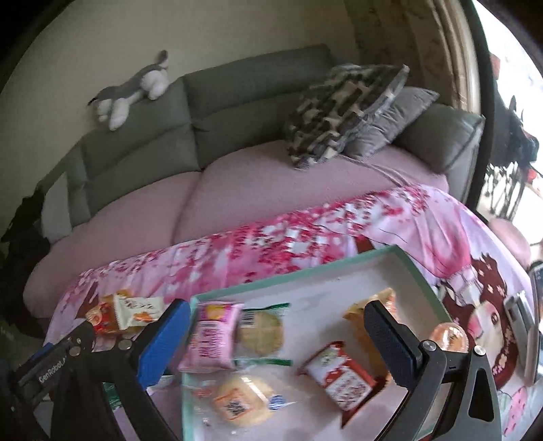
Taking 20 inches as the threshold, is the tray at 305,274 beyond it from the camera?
No
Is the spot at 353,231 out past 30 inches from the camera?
No
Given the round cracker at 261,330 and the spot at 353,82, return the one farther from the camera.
spot at 353,82
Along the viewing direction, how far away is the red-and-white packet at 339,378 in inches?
6.0
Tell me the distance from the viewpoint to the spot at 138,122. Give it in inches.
30.0
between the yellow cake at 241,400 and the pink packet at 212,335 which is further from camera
pink packet
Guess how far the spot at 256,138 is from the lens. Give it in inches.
32.5
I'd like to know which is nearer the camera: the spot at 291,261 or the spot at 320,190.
spot at 291,261
